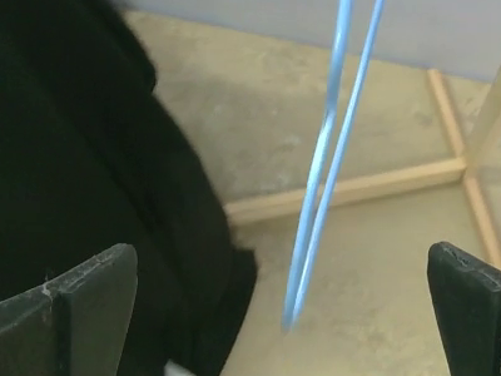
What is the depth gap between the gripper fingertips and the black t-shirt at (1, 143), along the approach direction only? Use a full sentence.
The forward offset of the black t-shirt at (1, 143) from the gripper's fingertips along the gripper's axis is 13.2 cm.

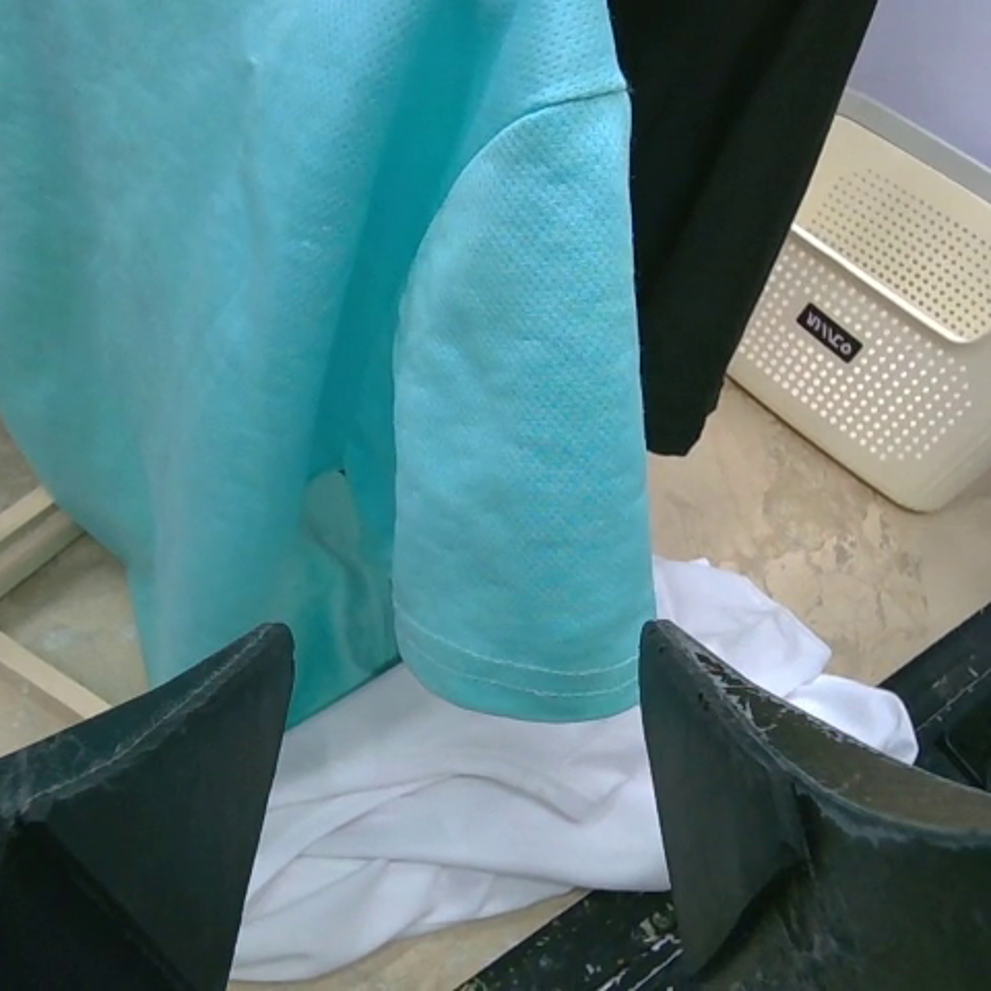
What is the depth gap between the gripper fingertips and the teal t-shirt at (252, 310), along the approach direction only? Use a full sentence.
The forward offset of the teal t-shirt at (252, 310) from the gripper's fingertips along the gripper's axis is 7.9 cm.

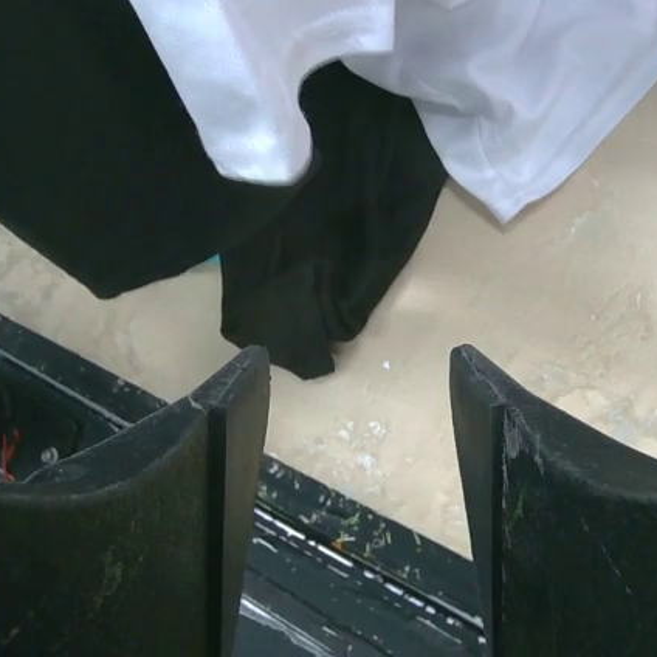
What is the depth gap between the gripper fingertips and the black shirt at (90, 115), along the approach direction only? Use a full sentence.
The forward offset of the black shirt at (90, 115) from the gripper's fingertips along the gripper's axis is 15.2 cm.

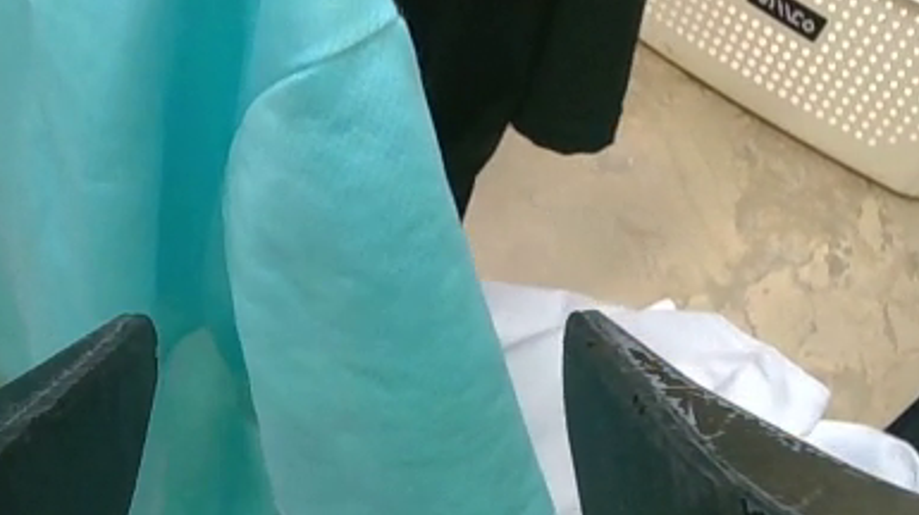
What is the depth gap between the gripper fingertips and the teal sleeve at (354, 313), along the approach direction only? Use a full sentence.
The forward offset of the teal sleeve at (354, 313) from the gripper's fingertips along the gripper's axis is 1.7 cm.

